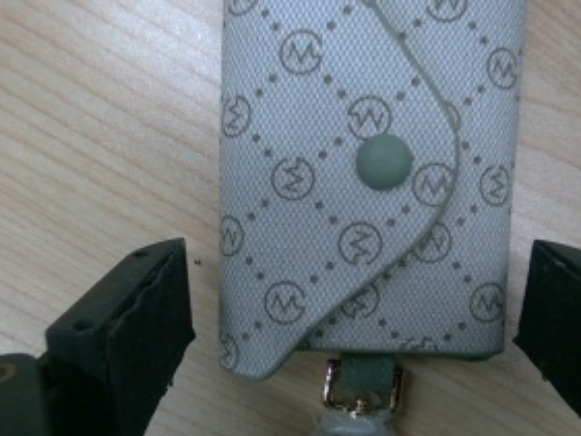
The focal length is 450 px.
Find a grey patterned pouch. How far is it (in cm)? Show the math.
Pixel: (364, 267)
Opposite edges: (221, 181), (508, 183)
Span in the image = √((508 - 221)² + (183 - 181)²) = 287 px
Physical span ≈ 5.9 cm
Distance from the camera = focal length · physical span / span in the image = 450 · 5.9 / 287 = 9.3 cm
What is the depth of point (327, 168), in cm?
8.7
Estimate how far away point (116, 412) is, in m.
0.06
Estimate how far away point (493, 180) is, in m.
0.09
